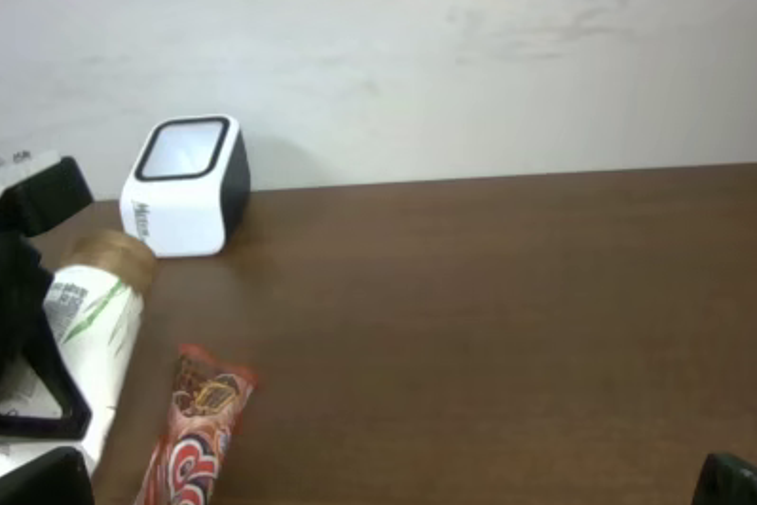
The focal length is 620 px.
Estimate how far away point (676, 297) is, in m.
0.413
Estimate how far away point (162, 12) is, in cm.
57.4
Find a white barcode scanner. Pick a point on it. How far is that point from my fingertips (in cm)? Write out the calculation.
Where the fingertips would meet: pixel (387, 484), depth ≈ 9.5 cm
White barcode scanner: pixel (186, 192), depth ≈ 51.2 cm
Forward = object depth − fingertip depth = 51.2 − 9.5 = 41.7 cm
Right of the fingertips ≈ -16.8 cm
Down from the fingertips ≈ -8.9 cm
Total distance = √(forward² + right² + down²) = √(41.7² + (-16.8)² + (-8.9)²) = 45.8 cm
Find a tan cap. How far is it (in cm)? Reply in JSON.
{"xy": [110, 251], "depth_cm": 31.1}
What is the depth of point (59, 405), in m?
0.266
